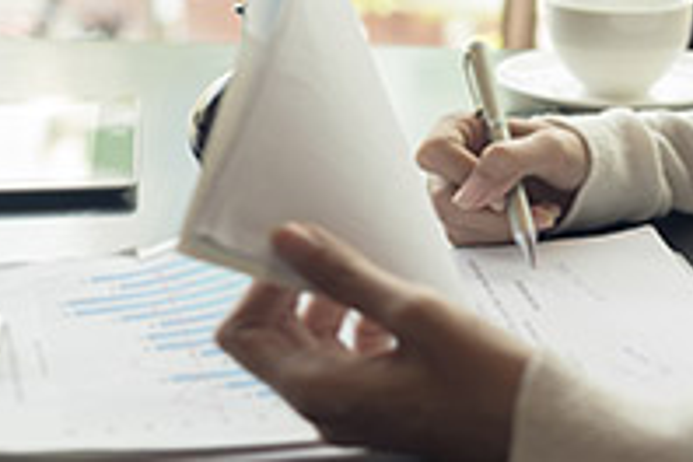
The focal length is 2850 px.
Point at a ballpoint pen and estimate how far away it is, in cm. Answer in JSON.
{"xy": [498, 134], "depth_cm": 149.9}
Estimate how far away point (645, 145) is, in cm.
153.7
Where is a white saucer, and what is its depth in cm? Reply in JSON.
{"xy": [663, 96], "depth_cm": 180.1}
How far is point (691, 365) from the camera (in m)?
1.292
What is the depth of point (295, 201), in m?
1.151
